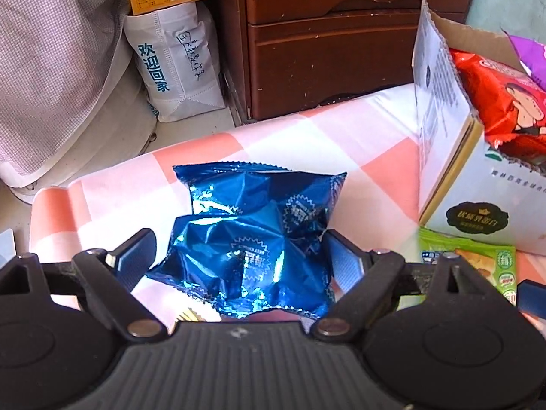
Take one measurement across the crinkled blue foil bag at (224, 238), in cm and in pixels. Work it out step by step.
True size ≈ 6.3 cm
Opposite edges: (171, 233), (321, 248)
Apparent size = √((321 - 171)² + (248 - 233)²) = 151 px
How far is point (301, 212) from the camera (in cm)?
12.8
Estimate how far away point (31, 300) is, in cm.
6.0
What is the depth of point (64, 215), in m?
0.185
